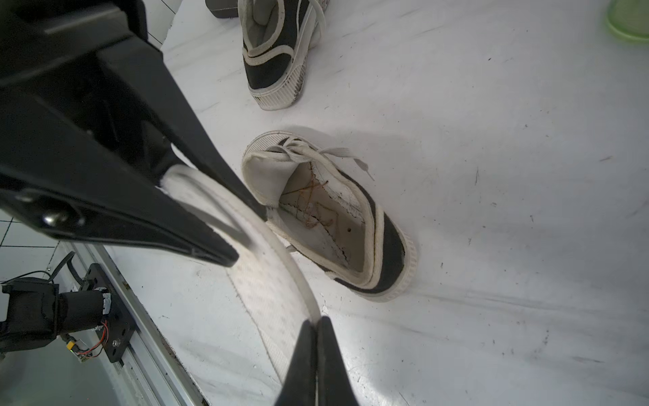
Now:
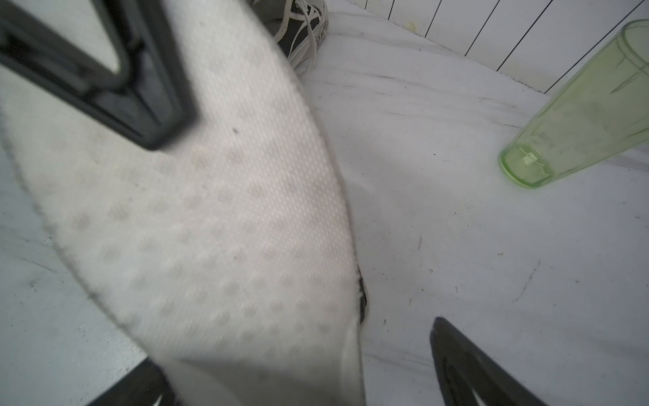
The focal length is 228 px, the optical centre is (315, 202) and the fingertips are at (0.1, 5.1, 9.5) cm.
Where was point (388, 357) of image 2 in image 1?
[450, 296]
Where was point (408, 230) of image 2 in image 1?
[460, 166]
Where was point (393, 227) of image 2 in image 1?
[441, 168]
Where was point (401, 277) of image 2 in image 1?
[456, 219]
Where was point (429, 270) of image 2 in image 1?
[491, 204]
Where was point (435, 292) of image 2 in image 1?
[502, 226]
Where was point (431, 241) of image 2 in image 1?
[492, 170]
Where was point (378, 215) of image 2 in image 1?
[421, 160]
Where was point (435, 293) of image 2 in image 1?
[502, 227]
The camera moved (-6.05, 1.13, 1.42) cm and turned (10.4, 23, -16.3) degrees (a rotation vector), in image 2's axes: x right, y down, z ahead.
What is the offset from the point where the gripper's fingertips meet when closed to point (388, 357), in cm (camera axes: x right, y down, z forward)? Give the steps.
In image 1: (450, 296)
Lens distortion: small
Corrected for the turn = (450, 296) rotated by (-10.4, -23, 16.3) degrees = (319, 356)
Parallax in x = 319 - 388 = -69 px
Pixels from centre = 319 - 315 = 4 px
Depth = (focal length * move right - pixels from centre * move ahead) / parallax = (228 * (-6.05) - 4 * 1.42) / (-69) = (-1379.4 - 5.68) / (-69) = -1385.08 / (-69) = 20.1 cm
Right of the camera ≈ 6.5 cm
Down from the camera ≈ 12.8 cm
From the fingertips = (right, down, depth) - fingertips = (6.5, 12.8, 20.1) - (0.1, 5.1, 9.5) = (6.4, 7.7, 10.6) cm
Between the fingers? no
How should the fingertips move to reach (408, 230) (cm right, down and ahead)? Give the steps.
In image 1: (460, 166)
Lens distortion: small
Corrected for the turn = (460, 166) rotated by (-10.4, -23, 16.3) degrees = (352, 234)
Parallax in x = 352 - 408 = -56 px
Pixels from centre = 352 - 315 = 37 px
Depth = (focal length * move right - pixels from centre * move ahead) / parallax = (228 * (-6.05) - 37 * 1.42) / (-56) = (-1379.4 - 52.54) / (-56) = -1431.94 / (-56) = 25.6 cm
Right of the camera ≈ 10.4 cm
Down from the camera ≈ 2.9 cm
From the fingertips = (right, down, depth) - fingertips = (10.4, 2.9, 25.6) - (0.1, 5.1, 9.5) = (10.3, -2.2, 16.1) cm
Between the fingers? no
